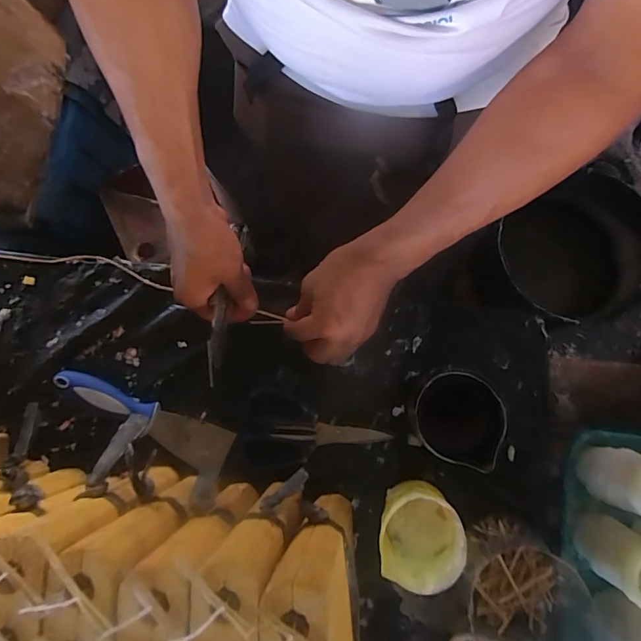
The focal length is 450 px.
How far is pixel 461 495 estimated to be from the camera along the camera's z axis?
1.598 feet

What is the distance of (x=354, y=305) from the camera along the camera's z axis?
413mm

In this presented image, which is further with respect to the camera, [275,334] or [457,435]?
[275,334]

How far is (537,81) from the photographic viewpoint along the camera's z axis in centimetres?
30.7

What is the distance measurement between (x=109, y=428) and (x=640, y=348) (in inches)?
52.16

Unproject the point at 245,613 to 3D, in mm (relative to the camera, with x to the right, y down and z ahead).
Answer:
(-45, 179, 303)

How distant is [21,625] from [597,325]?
1.460 metres

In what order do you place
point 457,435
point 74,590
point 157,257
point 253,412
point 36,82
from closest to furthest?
point 74,590 < point 457,435 < point 253,412 < point 36,82 < point 157,257

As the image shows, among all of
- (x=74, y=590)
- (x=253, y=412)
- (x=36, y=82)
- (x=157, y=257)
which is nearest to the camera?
(x=74, y=590)

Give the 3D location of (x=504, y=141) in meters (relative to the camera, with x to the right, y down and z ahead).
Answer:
(0.143, -0.139, 0.326)

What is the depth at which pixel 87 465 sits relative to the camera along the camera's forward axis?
53.9 cm

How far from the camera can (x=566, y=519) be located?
1.658ft

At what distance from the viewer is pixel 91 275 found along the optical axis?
557 millimetres

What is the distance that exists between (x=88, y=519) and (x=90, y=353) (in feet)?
0.773

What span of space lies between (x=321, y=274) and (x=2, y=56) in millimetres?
661

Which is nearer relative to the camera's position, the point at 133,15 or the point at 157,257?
the point at 133,15

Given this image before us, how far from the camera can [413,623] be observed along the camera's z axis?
19.14 inches

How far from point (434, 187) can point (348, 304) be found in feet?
0.425

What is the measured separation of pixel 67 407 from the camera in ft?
1.792

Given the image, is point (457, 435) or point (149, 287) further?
point (149, 287)

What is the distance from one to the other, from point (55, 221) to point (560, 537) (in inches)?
39.08

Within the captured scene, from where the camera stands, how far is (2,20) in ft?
2.216

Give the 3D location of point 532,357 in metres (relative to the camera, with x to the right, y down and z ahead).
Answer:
(0.234, 0.038, 0.487)
